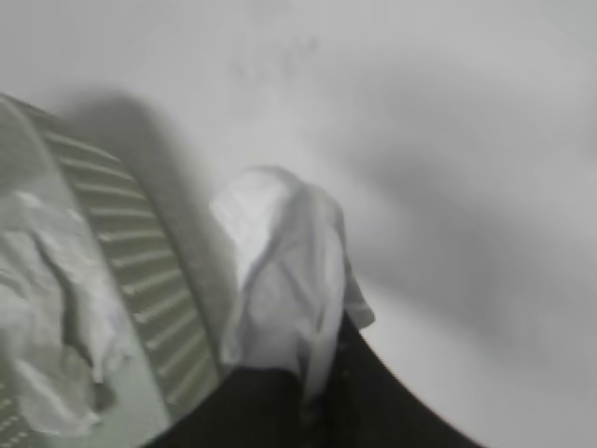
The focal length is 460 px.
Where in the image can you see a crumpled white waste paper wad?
[284, 271]

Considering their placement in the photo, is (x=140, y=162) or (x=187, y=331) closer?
(x=187, y=331)

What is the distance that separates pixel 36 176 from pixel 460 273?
0.801 ft

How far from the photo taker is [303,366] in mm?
87

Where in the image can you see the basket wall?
(141, 253)

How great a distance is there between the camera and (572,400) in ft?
0.806

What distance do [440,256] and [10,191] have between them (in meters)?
0.245

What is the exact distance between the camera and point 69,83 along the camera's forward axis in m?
0.270

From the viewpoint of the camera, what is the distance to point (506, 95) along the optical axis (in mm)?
245

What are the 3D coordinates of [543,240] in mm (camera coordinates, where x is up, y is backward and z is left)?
(-17, -245, -130)

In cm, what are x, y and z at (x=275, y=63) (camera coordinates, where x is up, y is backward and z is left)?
(8.1, -25.7, 1.3)

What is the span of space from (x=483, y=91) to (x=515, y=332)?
0.425ft

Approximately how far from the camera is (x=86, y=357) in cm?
26.4

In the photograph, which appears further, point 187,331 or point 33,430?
point 33,430

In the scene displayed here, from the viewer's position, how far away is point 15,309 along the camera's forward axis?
266 millimetres

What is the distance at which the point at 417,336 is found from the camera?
0.819ft

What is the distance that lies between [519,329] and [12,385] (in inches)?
11.59

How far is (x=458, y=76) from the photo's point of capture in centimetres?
24.7
